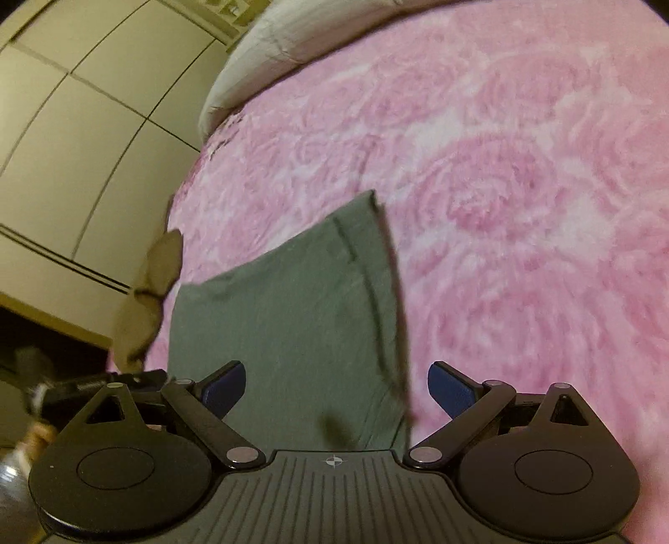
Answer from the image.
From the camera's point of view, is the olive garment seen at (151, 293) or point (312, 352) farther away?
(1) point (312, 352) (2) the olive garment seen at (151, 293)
2
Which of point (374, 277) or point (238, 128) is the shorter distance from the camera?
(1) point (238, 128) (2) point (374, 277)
2
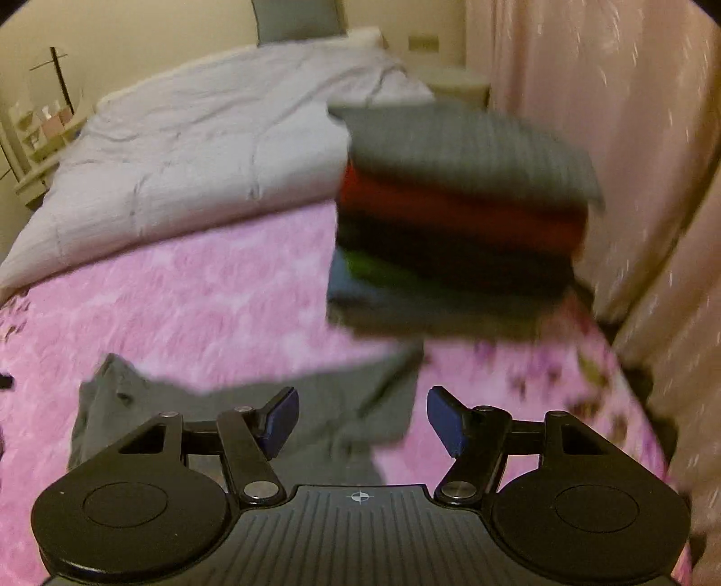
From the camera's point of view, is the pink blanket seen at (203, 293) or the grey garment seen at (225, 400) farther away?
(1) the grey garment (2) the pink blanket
2
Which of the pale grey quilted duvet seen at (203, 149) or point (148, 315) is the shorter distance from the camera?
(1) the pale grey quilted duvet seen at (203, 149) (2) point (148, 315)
2
